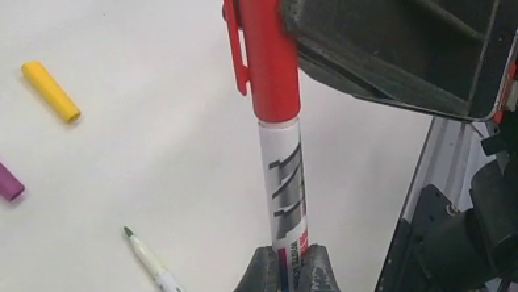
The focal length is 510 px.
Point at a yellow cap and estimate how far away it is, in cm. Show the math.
Position in the image: (33, 71)
Endpoints: (26, 63), (76, 119)
Apparent span = √((76 - 26)² + (119 - 63)²) = 75 px
Real span ≈ 4.4 cm
Distance from the camera = focal length · real span / apparent span = 510 · 4.4 / 75 = 29.9 cm
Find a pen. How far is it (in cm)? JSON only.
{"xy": [153, 265], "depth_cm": 29.8}
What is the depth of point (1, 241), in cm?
25.5
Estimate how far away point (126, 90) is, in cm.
35.6
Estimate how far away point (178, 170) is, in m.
0.350
